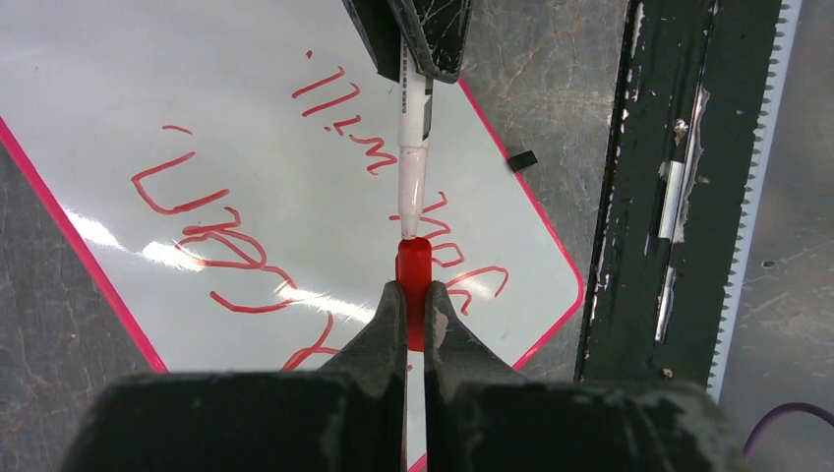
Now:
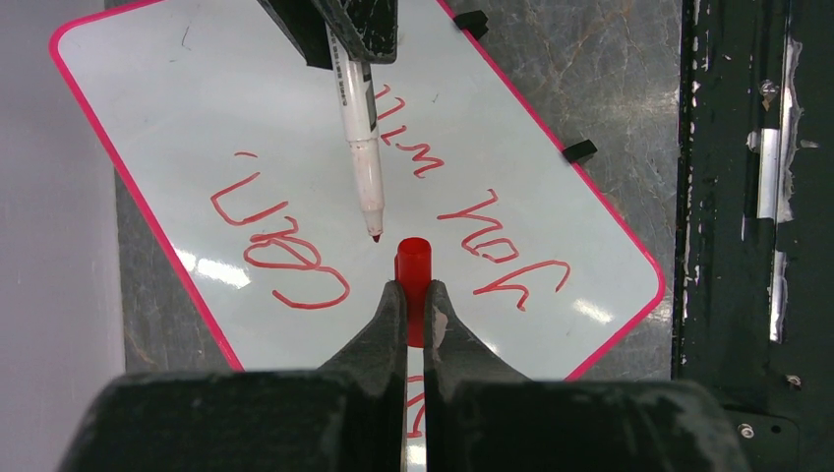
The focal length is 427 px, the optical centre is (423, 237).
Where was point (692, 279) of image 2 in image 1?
[602, 286]
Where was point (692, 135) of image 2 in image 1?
[617, 158]
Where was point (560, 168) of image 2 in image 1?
[503, 175]
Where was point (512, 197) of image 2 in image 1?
[461, 201]
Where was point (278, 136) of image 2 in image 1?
[217, 111]
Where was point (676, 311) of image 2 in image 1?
[585, 312]
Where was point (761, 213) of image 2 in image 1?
[661, 234]
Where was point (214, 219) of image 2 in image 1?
[137, 205]
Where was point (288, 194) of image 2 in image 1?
[229, 181]
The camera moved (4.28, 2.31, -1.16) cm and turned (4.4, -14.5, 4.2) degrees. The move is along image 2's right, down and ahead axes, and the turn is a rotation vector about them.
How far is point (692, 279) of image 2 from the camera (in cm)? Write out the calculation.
Match in image 1: (602, 286)
Lens distortion: small
Without the rotation = (602, 286) rotated by (-4.4, 14.5, -4.2) degrees = (756, 310)
Shift in x = 756 − 692 = 64 px
Pixels from centre = 756 − 423 = 333 px
Depth = (focal length × move right − pixels from centre × move ahead) / shift = (427 × 4.28 − 333 × (-1.16)) / 64 = (1827.56 − (-386.28)) / 64 = 2213.84 / 64 = 34.6 cm
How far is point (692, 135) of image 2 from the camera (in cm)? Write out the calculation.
Match in image 1: (617, 158)
Lens distortion: small
Without the rotation = (617, 158) rotated by (-4.4, 14.5, -4.2) degrees = (757, 161)
Shift in x = 757 − 692 = 65 px
Pixels from centre = 757 − 423 = 334 px
Depth = (focal length × move right − pixels from centre × move ahead) / shift = (427 × 4.28 − 334 × (-1.16)) / 65 = (1827.56 − (-387.44)) / 65 = 2215 / 65 = 34.1 cm
